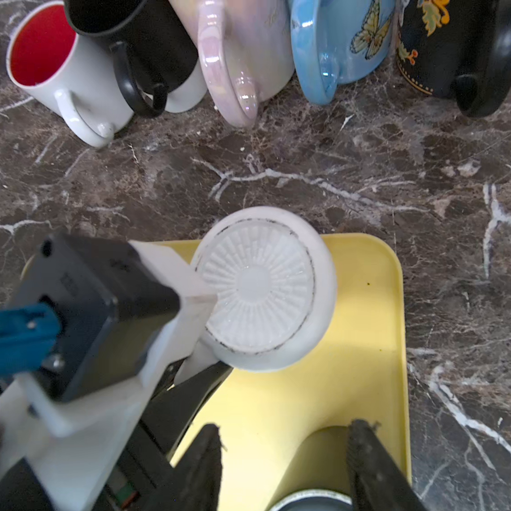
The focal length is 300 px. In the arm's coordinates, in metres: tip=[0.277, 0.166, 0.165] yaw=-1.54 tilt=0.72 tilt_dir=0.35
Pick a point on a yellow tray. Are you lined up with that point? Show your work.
Yellow tray: pixel (346, 383)
Spot straight below the gripper: (332, 376)
Offset right in the image ≈ 0.010 m
Offset up in the image ≈ -0.005 m
Image right, in the arm's axes = (cos(yaw), sin(yaw)) = (cos(-1.54), sin(-1.54)) = (0.031, -1.000)
Image up, in the arm's axes = (-sin(yaw), cos(yaw)) = (1.000, 0.031)
Move = offset right × image right + offset up × image up = 0.010 × (0.031, -1.000) + (-0.005) × (1.000, 0.031) = (-0.005, -0.010) m
Goal = tip + move = (0.277, 0.166) + (-0.005, -0.010) = (0.272, 0.156) m
Length of the move = √((-0.005)² + (-0.010)²) = 0.011 m
Lined up (within 0.02 m)? 0.011 < 0.02, so yes
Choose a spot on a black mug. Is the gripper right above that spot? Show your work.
Black mug: pixel (137, 28)
Spot straight below the gripper: (332, 376)
Offset right in the image ≈ -0.130 m
Offset up in the image ≈ 0.244 m
Image right, in the arm's axes = (cos(yaw), sin(yaw)) = (cos(-1.54), sin(-1.54)) = (0.031, -1.000)
Image up, in the arm's axes = (-sin(yaw), cos(yaw)) = (1.000, 0.031)
Move = offset right × image right + offset up × image up = -0.130 × (0.031, -1.000) + 0.244 × (1.000, 0.031) = (0.240, 0.138) m
Goal = tip + move = (0.277, 0.166) + (0.240, 0.138) = (0.517, 0.304) m
Length of the move = √(0.240² + 0.138²) = 0.277 m
Lined up (within 0.02 m)? 0.277 ≥ 0.02, so no
